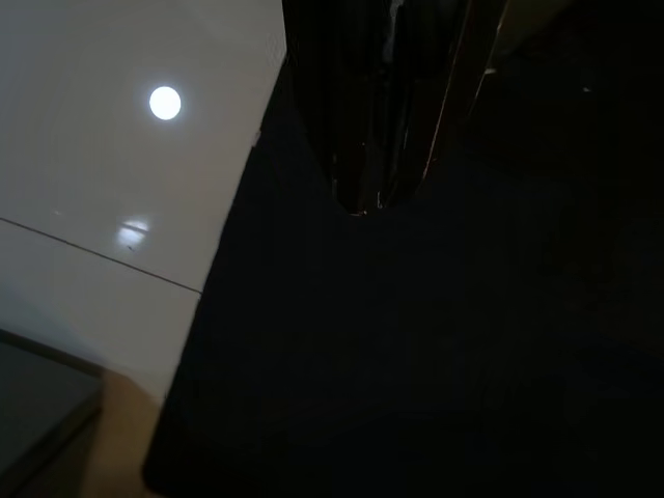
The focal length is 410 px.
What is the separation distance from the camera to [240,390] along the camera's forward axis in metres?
0.793

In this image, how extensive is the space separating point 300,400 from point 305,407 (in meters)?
0.016

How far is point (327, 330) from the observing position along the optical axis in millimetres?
764

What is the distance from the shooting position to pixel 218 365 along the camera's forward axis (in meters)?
0.783

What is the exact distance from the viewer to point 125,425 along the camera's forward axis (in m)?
0.809

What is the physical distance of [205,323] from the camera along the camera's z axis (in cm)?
76.6

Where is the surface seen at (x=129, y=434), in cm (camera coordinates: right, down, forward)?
(-41.3, 35.4, 82.0)

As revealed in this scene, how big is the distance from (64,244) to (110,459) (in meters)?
0.424

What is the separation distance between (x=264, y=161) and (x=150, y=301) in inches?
13.39

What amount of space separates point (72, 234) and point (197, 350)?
1.017 ft

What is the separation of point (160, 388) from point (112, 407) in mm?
109

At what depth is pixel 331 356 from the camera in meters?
0.776

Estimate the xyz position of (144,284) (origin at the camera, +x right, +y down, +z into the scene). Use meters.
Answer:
(-0.348, 0.049, 0.752)

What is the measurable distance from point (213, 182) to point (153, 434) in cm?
51.8

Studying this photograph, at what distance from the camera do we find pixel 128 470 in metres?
0.836

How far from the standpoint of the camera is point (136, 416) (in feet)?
2.662

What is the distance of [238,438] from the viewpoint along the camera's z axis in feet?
2.668

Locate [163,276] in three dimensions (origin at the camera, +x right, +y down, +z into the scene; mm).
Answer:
(-313, 34, 750)
